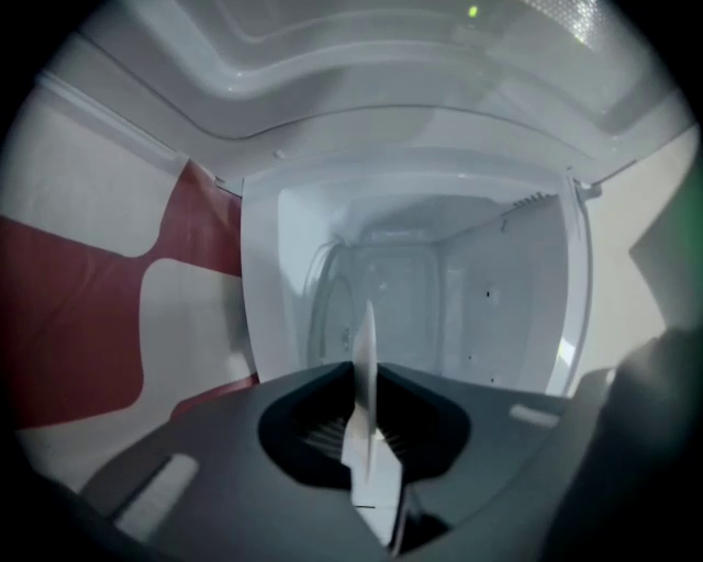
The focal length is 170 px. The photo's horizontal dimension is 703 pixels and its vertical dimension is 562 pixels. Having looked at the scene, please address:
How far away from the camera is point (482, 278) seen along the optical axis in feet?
0.654

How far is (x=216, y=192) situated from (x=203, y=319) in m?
0.077

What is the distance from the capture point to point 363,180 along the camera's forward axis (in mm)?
82

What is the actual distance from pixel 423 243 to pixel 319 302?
0.271 metres

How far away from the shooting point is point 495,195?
0.278 ft

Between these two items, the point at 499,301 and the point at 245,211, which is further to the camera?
the point at 499,301

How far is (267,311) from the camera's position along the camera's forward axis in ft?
0.293

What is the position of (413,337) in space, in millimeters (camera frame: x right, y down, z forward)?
(129, 125, 340)

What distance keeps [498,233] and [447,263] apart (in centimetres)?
15.4

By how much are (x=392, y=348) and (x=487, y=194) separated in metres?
0.330

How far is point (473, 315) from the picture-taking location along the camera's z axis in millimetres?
227

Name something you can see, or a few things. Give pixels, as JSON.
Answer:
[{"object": "plate", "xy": [366, 336]}]

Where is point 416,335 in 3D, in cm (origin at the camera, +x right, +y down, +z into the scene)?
(13.7, 12.0, 34.0)

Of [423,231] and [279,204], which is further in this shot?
[423,231]

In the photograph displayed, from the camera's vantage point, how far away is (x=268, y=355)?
0.091 meters

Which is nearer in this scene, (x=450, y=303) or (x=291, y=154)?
(x=291, y=154)

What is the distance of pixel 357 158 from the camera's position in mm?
67

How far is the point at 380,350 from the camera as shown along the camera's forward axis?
345 mm
